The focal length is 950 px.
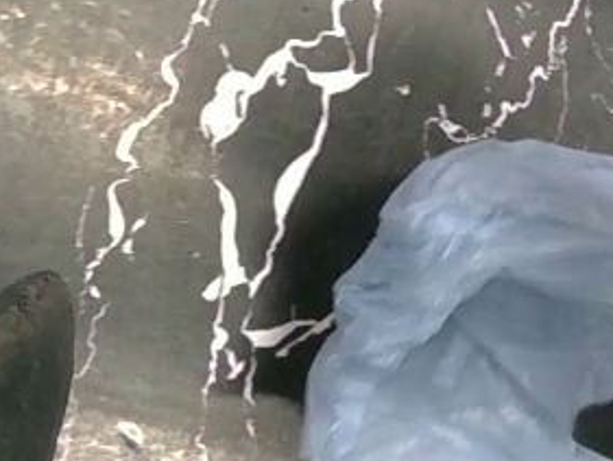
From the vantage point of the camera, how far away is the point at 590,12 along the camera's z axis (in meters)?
0.316

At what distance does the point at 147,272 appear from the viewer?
0.817ft

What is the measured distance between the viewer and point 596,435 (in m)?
0.222

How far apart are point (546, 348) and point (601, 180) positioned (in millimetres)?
50

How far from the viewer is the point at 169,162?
0.820 feet

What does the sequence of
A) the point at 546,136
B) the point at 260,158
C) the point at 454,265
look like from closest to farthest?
1. the point at 454,265
2. the point at 260,158
3. the point at 546,136

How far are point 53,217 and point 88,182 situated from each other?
0.012 metres

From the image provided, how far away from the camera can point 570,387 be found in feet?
0.803

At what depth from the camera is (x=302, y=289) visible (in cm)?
27.1

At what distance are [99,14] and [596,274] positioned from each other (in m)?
0.145

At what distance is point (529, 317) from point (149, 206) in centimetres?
10.4

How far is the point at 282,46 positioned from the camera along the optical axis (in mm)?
263

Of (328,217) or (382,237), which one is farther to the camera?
(328,217)

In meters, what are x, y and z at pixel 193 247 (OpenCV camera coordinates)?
(-0.030, 0.004, 0.255)

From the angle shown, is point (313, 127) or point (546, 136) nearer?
point (313, 127)

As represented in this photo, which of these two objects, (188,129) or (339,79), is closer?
(188,129)

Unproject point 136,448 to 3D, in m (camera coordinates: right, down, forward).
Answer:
(-0.044, 0.056, 0.251)

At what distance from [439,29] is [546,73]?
0.045 metres

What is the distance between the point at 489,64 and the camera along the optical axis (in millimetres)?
297

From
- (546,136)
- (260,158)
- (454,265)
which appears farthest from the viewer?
(546,136)

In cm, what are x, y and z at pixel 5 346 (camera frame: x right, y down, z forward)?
(-3.8, 1.5, 12.3)

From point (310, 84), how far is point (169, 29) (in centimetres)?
4.4

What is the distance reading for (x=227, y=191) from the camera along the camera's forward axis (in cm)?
25.8
